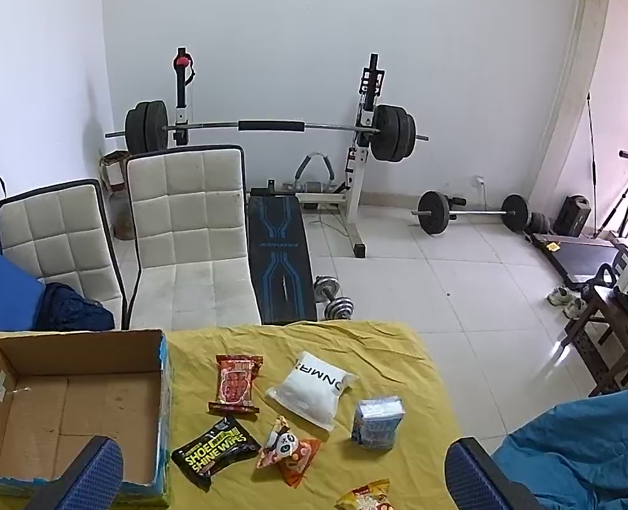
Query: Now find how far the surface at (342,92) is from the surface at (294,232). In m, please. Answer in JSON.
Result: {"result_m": 0.89}
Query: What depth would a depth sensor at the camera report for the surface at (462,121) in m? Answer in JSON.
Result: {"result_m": 2.29}
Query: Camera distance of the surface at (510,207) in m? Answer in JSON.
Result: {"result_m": 2.66}
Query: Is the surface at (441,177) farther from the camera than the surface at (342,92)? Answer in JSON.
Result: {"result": true}
